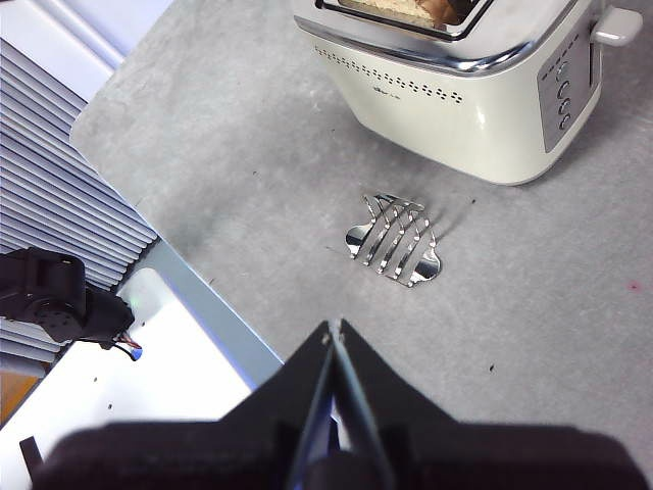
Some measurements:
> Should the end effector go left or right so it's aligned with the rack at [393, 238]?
In this image, the rack at [393, 238] sits on the gripper's right.
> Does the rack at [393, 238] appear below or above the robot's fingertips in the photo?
The rack at [393, 238] appears above the robot's fingertips in the photo.
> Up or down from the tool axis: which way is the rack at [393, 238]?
In the tool frame, the vertical direction toward the rack at [393, 238] is down.
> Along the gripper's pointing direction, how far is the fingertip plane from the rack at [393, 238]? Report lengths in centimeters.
Ignoring sideways offset, the rack at [393, 238] is ahead of the fingertips along the tool axis by 36 cm.
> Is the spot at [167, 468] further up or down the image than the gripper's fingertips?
The spot at [167, 468] is further down in the image.
